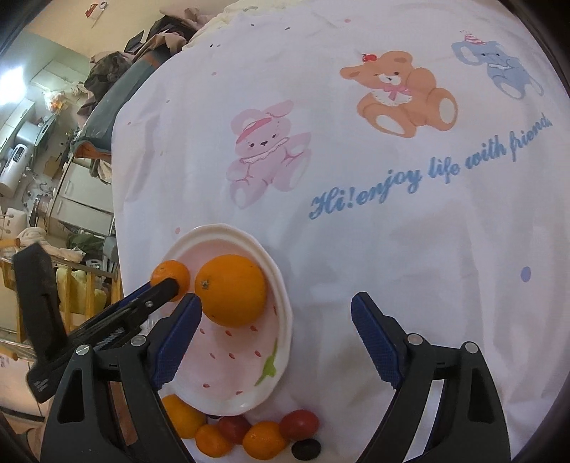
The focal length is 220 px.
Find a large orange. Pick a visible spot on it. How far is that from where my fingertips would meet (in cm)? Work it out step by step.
Where the fingertips would meet: at (278, 297), depth ≈ 12.9 cm
Large orange: at (230, 288), depth ≈ 16.3 cm
Ahead = object depth - fingertip depth = 16.3 - 12.9 = 3.4 cm
Right of the fingertips ≈ -3.6 cm
Down from the fingertips ≈ 0.3 cm
Total distance = √(ahead² + right² + down²) = √(3.4² + (-3.6)² + 0.3²) = 5.0 cm
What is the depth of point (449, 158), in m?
0.125
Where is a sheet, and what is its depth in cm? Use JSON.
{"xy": [388, 145], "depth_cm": 15.5}
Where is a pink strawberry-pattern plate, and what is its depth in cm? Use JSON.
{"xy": [230, 368], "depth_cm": 19.3}
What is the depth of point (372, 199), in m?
0.154
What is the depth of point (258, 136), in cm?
24.7
